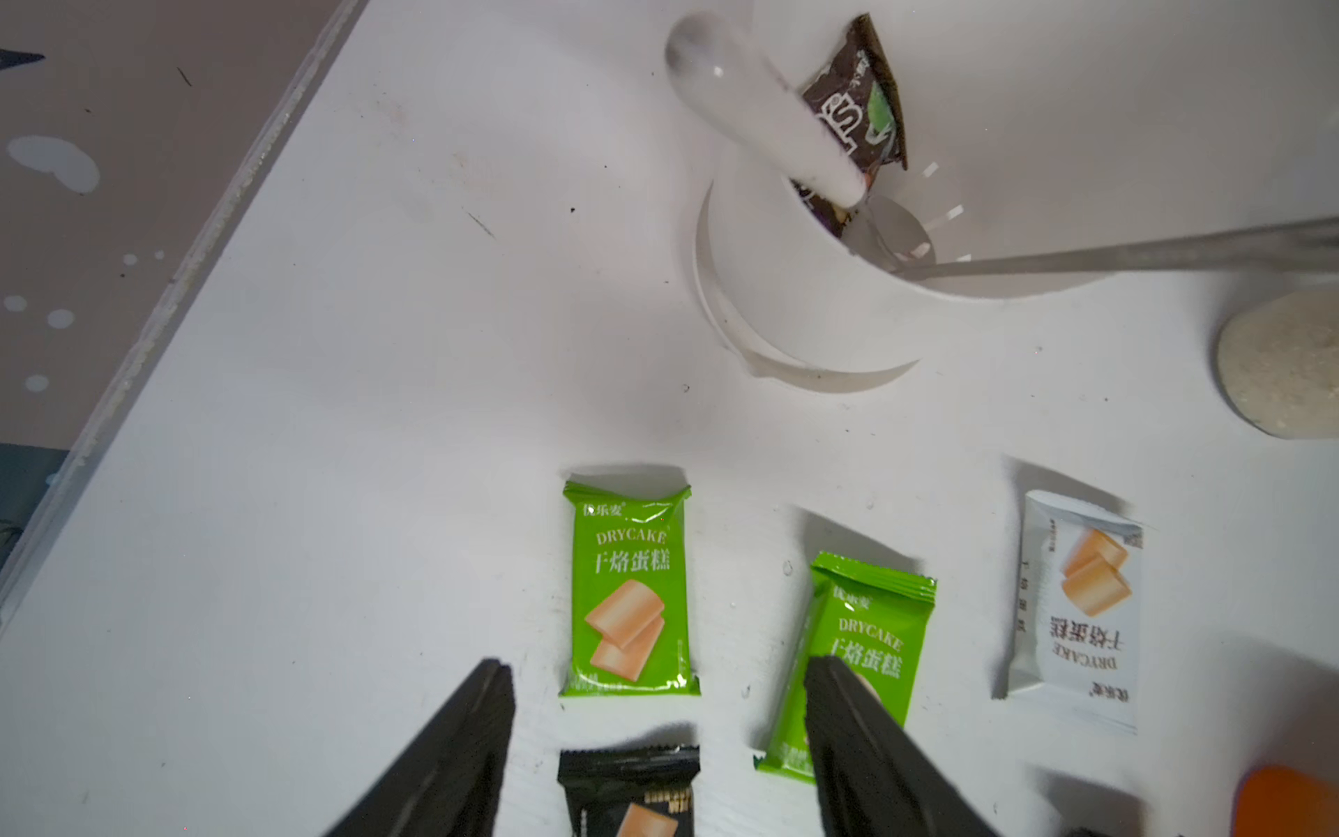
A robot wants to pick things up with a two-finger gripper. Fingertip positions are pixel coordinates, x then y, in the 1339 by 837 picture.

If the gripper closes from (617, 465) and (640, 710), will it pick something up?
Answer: Yes

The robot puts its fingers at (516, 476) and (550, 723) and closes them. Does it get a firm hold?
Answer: No

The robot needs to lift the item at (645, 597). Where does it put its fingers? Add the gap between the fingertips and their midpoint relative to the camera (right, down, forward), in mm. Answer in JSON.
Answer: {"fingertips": [[548, 585], [711, 582]], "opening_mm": 66, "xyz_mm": [-13, 65, 190]}

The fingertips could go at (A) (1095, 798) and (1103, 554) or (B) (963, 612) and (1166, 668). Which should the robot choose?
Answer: B

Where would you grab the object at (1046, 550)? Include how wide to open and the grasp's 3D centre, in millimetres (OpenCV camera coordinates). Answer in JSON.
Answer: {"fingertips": [[992, 586], [1142, 624]], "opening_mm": 66, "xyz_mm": [171, 77, 198]}

